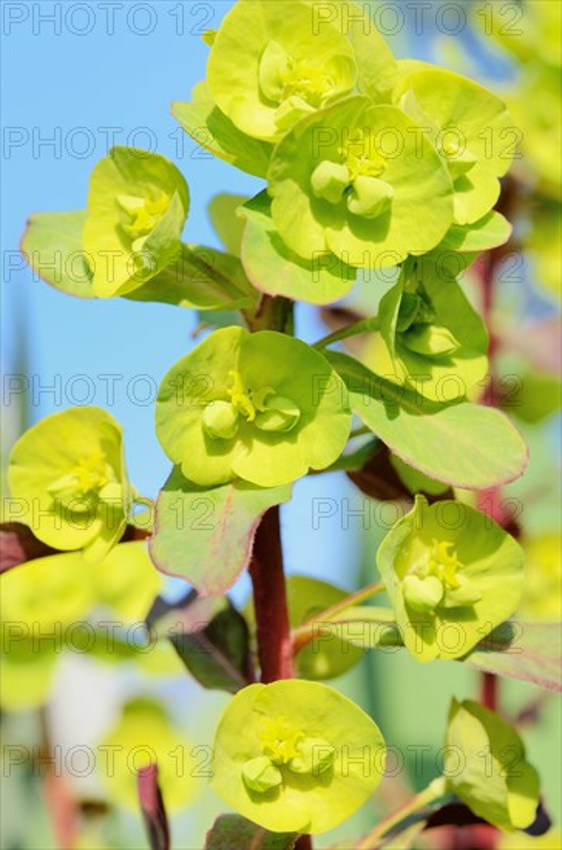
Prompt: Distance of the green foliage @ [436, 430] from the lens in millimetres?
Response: Depth: 204 millimetres.

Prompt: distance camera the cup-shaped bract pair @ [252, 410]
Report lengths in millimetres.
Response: Depth: 199 millimetres.

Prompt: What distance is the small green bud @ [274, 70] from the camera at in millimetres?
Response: 200 millimetres or so.

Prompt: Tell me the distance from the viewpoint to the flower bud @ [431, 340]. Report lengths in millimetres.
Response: I'd say 206 millimetres.

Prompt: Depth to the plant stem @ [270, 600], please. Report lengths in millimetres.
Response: Around 207 millimetres.

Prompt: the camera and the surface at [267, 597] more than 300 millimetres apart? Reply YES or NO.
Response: NO

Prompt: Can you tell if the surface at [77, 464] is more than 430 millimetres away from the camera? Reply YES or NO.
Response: NO

